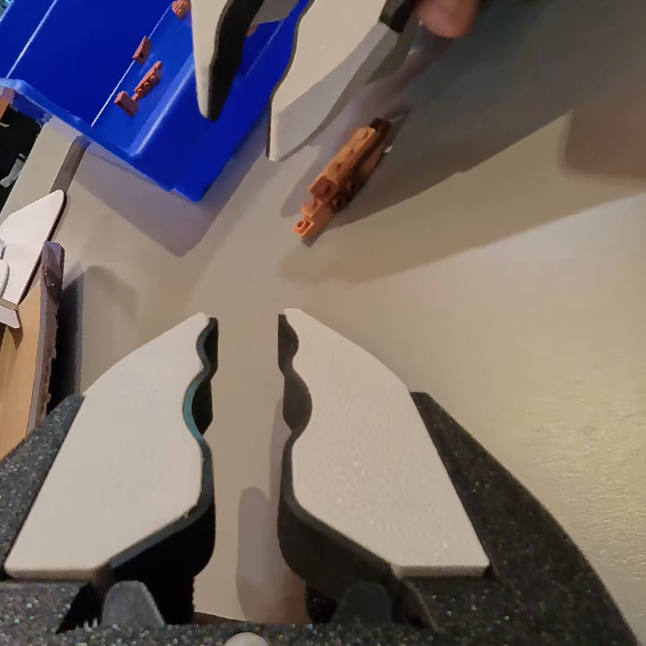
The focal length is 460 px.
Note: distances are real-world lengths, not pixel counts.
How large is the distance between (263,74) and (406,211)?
128 mm

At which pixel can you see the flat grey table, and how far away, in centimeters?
[533,396], 12.8 centimeters

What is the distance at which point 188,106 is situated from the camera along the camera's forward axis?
0.723ft

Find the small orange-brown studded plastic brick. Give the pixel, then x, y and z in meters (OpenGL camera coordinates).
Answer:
(340, 180), at (0.005, 0.055, -0.187)

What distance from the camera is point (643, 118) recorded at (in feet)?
0.485

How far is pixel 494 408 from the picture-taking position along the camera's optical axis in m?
0.131

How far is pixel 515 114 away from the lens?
0.172 m

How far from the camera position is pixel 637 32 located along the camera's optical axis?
0.530 feet

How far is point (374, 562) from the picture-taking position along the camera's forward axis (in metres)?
0.064

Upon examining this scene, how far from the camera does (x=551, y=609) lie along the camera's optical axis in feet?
0.202

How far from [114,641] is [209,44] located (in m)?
0.178

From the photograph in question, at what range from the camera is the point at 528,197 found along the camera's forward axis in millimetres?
155

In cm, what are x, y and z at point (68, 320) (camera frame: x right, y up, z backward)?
(-17.7, 0.1, -29.2)

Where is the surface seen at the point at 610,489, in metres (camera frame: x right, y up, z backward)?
(0.062, -0.038, -0.111)
